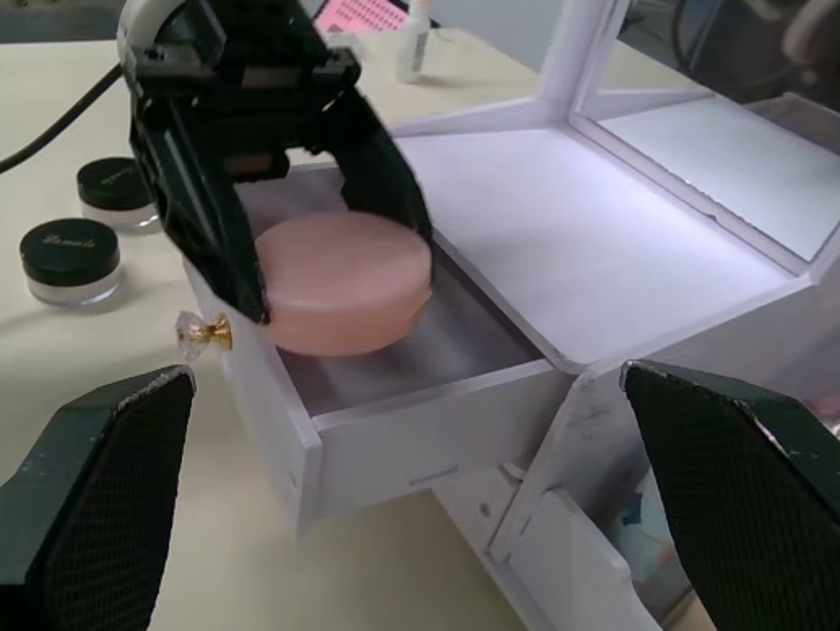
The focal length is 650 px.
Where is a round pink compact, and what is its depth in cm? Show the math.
Location: (340, 280)
Edges: (267, 293), (430, 272)
Size in pixels = sqrt((430 - 267)**2 + (293 - 272)**2) = 164 px
Real size ~ 4.6 cm
Depth = focal length * real size / size in pixels = 650 * 4.6 / 164 = 18.2 cm
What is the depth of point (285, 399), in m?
0.178
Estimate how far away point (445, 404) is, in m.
0.187
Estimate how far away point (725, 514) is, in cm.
7.7
